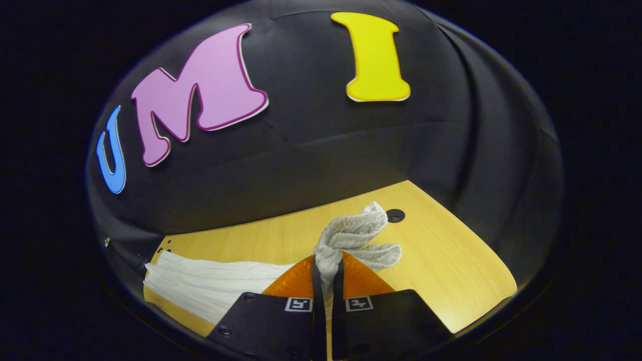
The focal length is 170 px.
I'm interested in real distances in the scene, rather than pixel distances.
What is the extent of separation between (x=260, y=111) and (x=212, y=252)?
0.476 metres

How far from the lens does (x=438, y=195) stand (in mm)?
487

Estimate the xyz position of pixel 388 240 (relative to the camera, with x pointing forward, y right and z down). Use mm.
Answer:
(306, 143, 136)

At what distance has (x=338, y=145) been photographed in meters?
0.353

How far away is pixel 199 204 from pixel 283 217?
0.884 feet

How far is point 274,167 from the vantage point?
35.6cm

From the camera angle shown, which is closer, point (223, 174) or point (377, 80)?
point (377, 80)

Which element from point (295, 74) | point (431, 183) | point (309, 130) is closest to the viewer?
point (295, 74)

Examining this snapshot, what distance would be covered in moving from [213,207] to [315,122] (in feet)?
1.284

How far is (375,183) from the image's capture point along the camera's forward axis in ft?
1.493

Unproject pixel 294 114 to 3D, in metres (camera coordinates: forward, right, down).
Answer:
(0.287, -0.054, -0.157)

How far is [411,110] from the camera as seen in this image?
0.316m

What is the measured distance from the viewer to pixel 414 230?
0.304m

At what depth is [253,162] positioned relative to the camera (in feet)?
1.097

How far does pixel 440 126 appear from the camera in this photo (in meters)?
0.350

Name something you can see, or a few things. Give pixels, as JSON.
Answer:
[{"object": "trousers", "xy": [351, 235]}]

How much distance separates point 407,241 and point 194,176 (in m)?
0.526

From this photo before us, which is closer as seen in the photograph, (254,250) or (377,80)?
(377,80)
